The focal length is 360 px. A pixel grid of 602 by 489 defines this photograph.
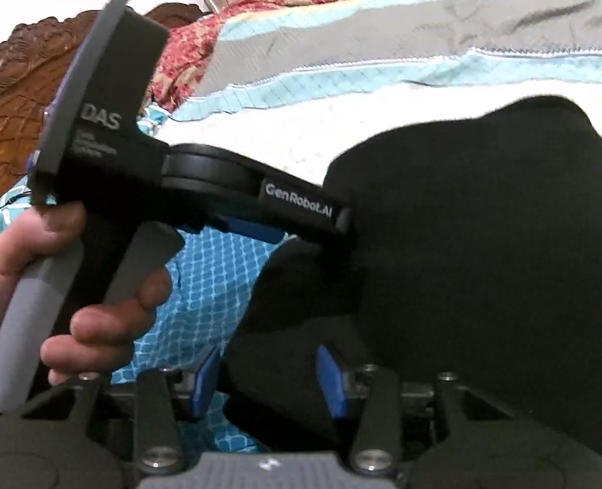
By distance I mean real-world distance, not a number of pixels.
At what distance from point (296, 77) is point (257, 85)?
0.103 m

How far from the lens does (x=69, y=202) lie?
14.0cm

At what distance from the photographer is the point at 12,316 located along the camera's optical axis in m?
0.125

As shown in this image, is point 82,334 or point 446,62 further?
point 446,62

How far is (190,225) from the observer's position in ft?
0.615

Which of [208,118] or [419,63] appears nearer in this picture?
[419,63]

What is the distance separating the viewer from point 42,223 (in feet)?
0.419

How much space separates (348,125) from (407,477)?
51.4 cm

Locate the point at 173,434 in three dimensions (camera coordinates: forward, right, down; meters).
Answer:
(0.059, -0.024, 0.036)

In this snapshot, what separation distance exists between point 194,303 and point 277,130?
37.4cm

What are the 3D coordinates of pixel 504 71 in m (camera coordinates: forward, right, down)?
(0.423, 0.302, -0.258)

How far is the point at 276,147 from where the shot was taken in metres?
0.548

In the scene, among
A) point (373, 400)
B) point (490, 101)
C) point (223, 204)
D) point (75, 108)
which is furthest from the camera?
point (490, 101)

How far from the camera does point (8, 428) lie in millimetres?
47

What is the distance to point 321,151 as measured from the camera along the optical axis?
1.583 ft

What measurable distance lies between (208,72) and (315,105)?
1.443 feet

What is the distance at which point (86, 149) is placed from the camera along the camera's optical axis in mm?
130

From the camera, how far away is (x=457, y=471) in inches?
1.91

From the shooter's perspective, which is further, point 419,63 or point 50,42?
point 50,42

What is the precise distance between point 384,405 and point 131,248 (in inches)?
5.62

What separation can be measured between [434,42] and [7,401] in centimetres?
69.7

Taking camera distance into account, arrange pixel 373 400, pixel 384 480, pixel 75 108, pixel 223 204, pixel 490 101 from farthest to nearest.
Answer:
pixel 490 101, pixel 223 204, pixel 75 108, pixel 373 400, pixel 384 480

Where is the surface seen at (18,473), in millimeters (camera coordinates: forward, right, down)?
(36, -47, 38)
